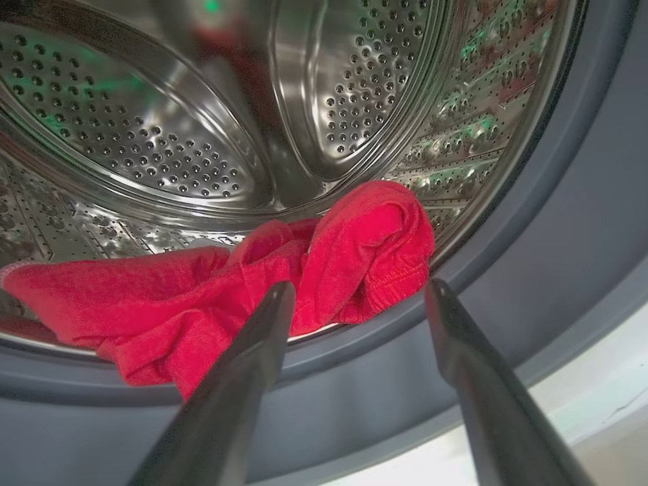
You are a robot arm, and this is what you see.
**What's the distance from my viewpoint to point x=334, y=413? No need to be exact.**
~17 cm.

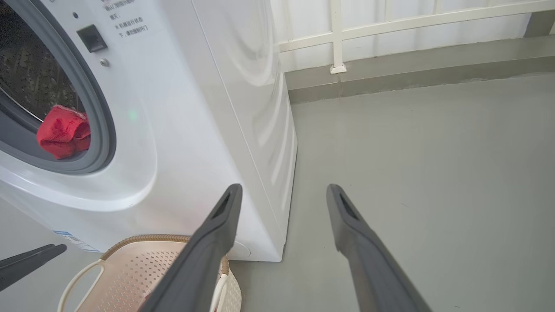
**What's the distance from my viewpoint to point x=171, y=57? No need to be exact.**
~18 cm.

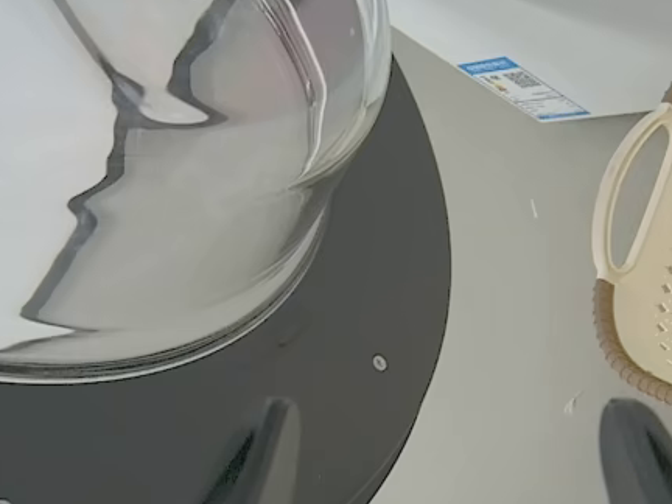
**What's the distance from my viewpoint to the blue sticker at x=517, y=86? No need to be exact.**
~69 cm.

